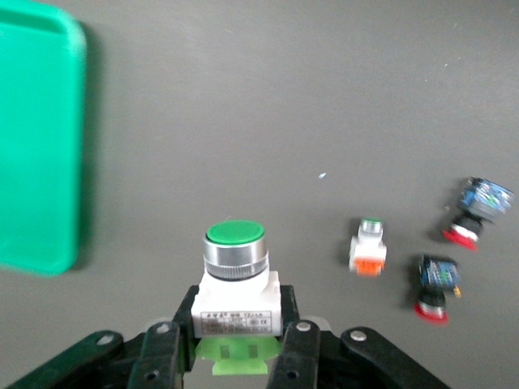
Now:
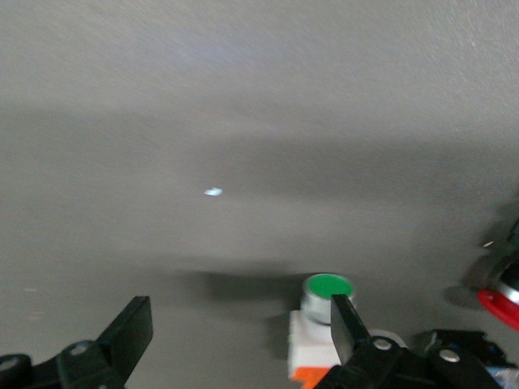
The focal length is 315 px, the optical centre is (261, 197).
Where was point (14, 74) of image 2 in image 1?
[250, 121]
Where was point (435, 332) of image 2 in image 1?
[423, 254]
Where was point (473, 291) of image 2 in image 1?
[441, 232]
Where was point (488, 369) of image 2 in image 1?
[445, 264]
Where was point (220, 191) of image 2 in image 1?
[325, 174]
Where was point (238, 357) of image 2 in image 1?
[321, 262]
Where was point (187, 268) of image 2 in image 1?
[305, 210]
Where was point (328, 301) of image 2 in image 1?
[372, 224]
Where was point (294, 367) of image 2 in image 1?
[353, 259]
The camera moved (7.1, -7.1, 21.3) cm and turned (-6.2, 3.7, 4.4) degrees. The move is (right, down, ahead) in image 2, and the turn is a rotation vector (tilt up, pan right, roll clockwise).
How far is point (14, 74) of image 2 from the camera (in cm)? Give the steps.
In image 1: (250, 121)
Lens distortion: small
With the camera's turn undone = (250, 121) rotated by (6.2, -3.7, -4.4) degrees = (221, 85)
Parallax in x = 221 − 14 = 207 px
Pixels from centre = 221 − 261 = -40 px
Depth = (focal length × move right − pixels from centre × move ahead) / parallax = (315 × 7.1 − (-40) × 21.3) / 207 = (2236.5 − (-852)) / 207 = 3088.5 / 207 = 14.9 cm
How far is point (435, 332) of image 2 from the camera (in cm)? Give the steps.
In image 1: (423, 254)
Lens distortion: small
With the camera's turn undone = (423, 254) rotated by (6.2, -3.7, -4.4) degrees = (399, 207)
Parallax in y = 207 − 332 = -125 px
Pixels from centre = 207 − 197 = 10 px
Depth = (focal length × move down − pixels from centre × move ahead) / parallax = (315 × (-7.1) − 10 × 21.3) / (-125) = (-2236.5 − 213) / (-125) = -2449.5 / (-125) = 19.6 cm
